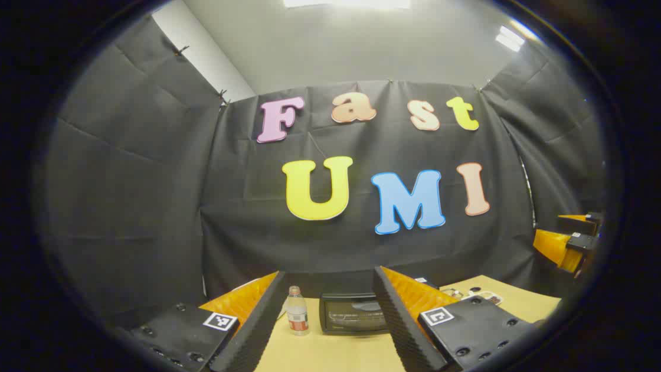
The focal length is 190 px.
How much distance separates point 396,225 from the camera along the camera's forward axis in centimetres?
82.7

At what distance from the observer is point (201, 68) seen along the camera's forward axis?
4.176 feet

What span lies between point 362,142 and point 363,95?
448mm

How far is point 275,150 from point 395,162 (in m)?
0.665

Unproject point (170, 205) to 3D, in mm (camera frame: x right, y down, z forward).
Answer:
(-759, 104, 657)

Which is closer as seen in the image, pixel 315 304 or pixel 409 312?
pixel 409 312

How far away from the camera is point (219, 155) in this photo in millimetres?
1025

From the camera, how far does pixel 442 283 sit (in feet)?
2.299

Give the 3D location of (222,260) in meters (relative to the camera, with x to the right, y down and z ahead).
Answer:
(-0.580, 0.455, 0.823)

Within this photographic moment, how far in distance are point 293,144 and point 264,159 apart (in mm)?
193

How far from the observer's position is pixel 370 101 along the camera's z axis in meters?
1.104

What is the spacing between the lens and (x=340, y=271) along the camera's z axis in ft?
2.581

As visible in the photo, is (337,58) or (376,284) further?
(337,58)

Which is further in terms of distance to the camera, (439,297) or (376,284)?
(376,284)

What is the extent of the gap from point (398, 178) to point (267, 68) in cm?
249.6

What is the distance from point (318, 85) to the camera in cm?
123.0

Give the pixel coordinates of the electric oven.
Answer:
[354, 314]

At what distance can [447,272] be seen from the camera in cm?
71.4

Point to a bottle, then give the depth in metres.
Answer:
(297,311), 0.445 metres
